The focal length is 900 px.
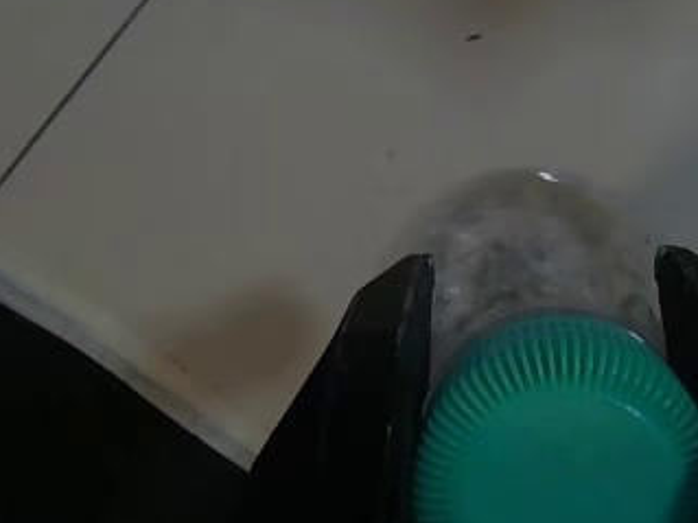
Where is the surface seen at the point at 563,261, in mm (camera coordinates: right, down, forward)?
(26, 0, 107)

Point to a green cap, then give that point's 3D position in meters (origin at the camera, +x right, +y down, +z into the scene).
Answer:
(559, 486), at (0.018, 0.019, 0.076)

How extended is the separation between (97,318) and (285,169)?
6.59 inches

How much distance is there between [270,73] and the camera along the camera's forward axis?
0.63 m

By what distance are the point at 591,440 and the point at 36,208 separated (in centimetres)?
62.6

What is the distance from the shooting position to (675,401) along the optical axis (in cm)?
7.5

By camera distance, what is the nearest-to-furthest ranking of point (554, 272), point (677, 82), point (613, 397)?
point (613, 397) < point (554, 272) < point (677, 82)

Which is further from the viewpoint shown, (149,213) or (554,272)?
(149,213)

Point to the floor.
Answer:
(666, 3)

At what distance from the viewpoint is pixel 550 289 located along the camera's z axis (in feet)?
0.28

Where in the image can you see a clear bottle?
[545, 248]

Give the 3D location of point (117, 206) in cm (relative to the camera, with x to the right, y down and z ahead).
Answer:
(-16.0, -4.0, 65.1)

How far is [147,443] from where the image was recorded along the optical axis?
0.67 meters

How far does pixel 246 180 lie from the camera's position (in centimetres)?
64.6

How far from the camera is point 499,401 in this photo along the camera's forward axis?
7.6 centimetres

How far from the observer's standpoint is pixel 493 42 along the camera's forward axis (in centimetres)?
62.3

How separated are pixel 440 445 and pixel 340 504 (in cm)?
1.2

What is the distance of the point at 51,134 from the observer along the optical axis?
646 millimetres

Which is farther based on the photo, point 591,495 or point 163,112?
point 163,112

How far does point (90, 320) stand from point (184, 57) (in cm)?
19.6
